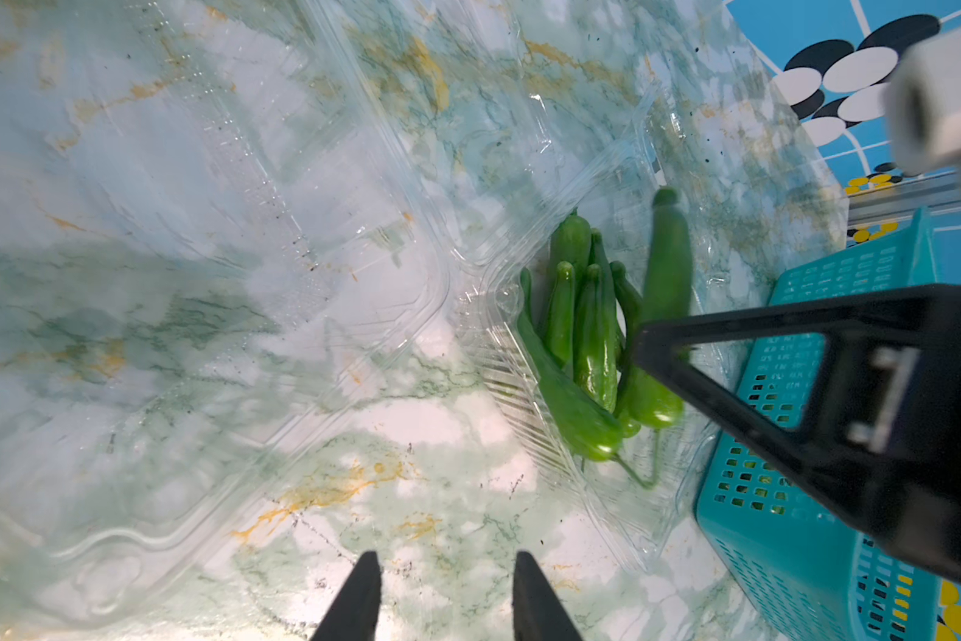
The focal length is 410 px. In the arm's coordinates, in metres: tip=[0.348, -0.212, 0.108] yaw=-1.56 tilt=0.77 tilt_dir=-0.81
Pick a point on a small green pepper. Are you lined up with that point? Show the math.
Small green pepper: at (591, 430)
Where the gripper would land if lowered vertically: (309, 477)
Offset right in the picture ≈ 0.138 m
Offset up in the picture ≈ 0.010 m
Picture right, in the arm's axes = (cos(yaw), sin(yaw)) = (cos(-1.56), sin(-1.56)) = (0.011, -1.000)
Picture up, in the arm's axes = (-sin(yaw), cos(yaw)) = (1.000, 0.011)
Move = offset right × picture right + offset up × picture up = 0.138 × (0.011, -1.000) + 0.010 × (1.000, 0.011) = (0.012, -0.138) m
Goal = tip + move = (0.348, -0.212) + (0.012, -0.138) = (0.360, -0.350) m
Length of the move = √(0.012² + (-0.138)²) = 0.139 m
Lined up (within 0.02 m)? 0.139 ≥ 0.02, so no
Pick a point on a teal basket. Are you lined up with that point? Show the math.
Teal basket: at (846, 599)
Where the gripper would land if lowered vertically: (309, 477)
Offset right in the picture ≈ 0.264 m
Offset up in the picture ≈ -0.083 m
Picture right, in the arm's axes = (cos(yaw), sin(yaw)) = (cos(-1.56), sin(-1.56)) = (0.011, -1.000)
Picture up, in the arm's axes = (-sin(yaw), cos(yaw)) = (1.000, 0.011)
Move = offset right × picture right + offset up × picture up = 0.264 × (0.011, -1.000) + (-0.083) × (1.000, 0.011) = (-0.080, -0.265) m
Goal = tip + move = (0.348, -0.212) + (-0.080, -0.265) = (0.268, -0.477) m
Length of the move = √((-0.080)² + (-0.265)²) = 0.277 m
Lined up (within 0.02 m)? 0.277 ≥ 0.02, so no
